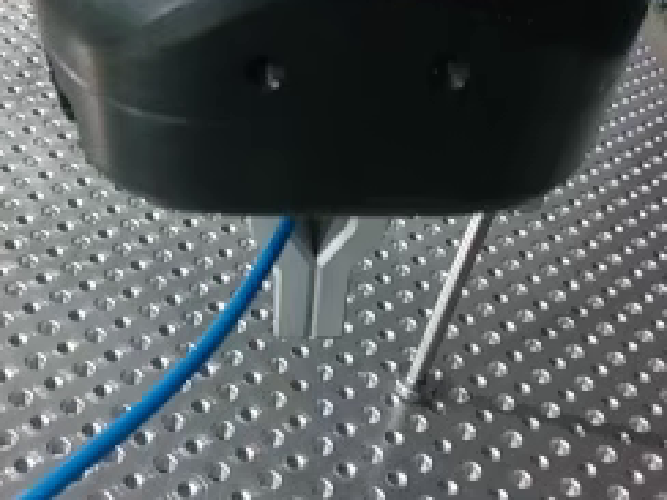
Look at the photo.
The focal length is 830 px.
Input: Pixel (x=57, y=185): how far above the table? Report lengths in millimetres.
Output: 0 millimetres.
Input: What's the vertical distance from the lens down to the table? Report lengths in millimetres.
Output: 260 millimetres.
